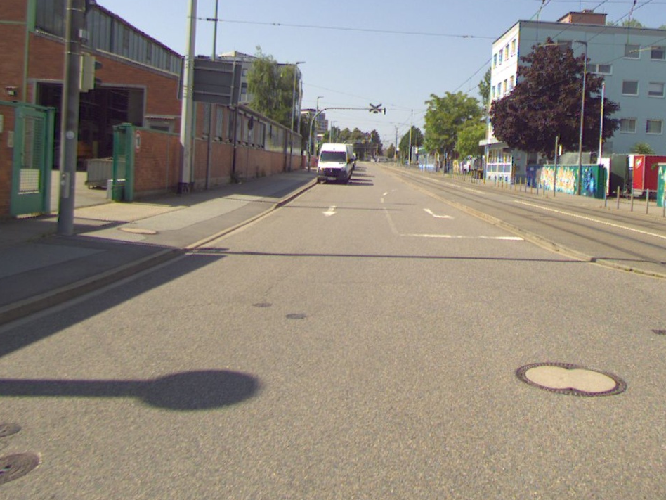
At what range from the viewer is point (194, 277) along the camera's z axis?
360 inches

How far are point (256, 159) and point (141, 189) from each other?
22301 mm

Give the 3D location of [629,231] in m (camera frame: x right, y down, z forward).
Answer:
(7.30, -0.44, 16.78)

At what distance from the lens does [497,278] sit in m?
9.33

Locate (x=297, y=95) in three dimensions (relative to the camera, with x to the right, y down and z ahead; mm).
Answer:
(-3843, -16323, 75908)

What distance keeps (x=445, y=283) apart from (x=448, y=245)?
15.0ft

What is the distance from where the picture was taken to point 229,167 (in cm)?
3395

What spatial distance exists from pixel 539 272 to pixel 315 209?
43.8 feet

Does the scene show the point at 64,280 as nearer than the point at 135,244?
Yes

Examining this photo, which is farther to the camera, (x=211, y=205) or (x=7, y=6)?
(x=7, y=6)

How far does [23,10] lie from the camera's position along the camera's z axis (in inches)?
1027

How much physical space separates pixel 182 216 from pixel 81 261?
726 centimetres

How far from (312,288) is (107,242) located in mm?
4525

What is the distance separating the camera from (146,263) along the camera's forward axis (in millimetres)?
9881

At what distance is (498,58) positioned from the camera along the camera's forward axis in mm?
69757

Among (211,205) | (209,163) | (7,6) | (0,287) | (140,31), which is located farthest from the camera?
(140,31)

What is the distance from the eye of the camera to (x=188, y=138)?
23.6m

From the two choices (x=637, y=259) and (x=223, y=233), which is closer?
(x=637, y=259)

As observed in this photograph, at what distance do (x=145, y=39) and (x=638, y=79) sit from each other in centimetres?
4627

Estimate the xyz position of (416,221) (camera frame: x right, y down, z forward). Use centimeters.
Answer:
(228, -77, 1888)

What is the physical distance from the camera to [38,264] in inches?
350

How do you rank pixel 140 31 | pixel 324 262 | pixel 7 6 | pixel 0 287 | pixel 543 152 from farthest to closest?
pixel 543 152 → pixel 140 31 → pixel 7 6 → pixel 324 262 → pixel 0 287

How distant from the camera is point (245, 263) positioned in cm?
1052
